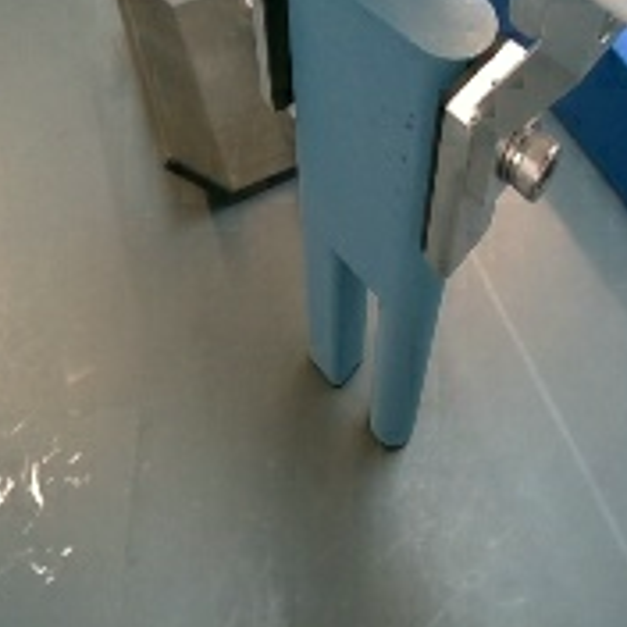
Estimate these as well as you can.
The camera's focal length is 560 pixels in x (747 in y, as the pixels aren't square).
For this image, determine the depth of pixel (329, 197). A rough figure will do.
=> I'd estimate 16 centimeters.
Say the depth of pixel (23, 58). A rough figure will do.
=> Depth: 33 centimeters.
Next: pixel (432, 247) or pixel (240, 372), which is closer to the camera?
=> Pixel (432, 247) is nearer the lens.
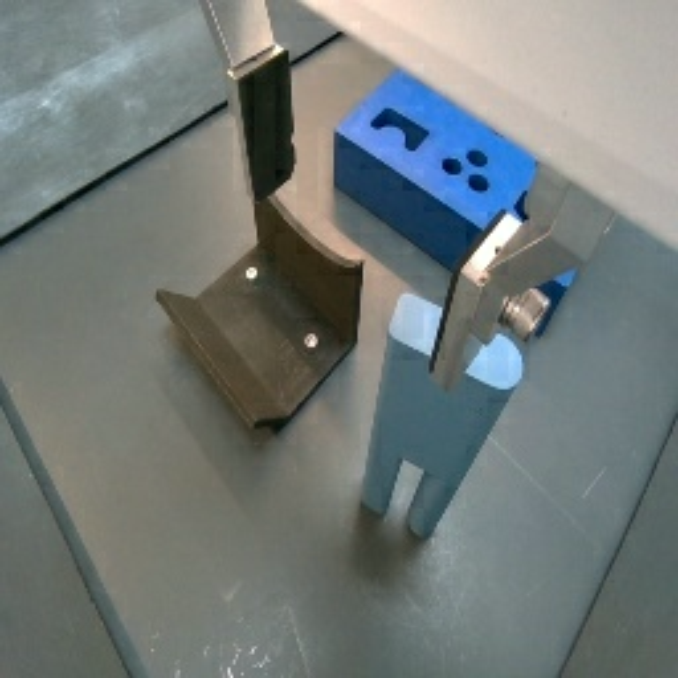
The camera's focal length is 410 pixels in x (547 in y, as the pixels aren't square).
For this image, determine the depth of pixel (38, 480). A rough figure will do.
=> I'd estimate 29 centimeters.
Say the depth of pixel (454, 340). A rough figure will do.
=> Depth: 12 centimeters.
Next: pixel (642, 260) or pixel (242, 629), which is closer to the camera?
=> Pixel (242, 629) is nearer the lens.
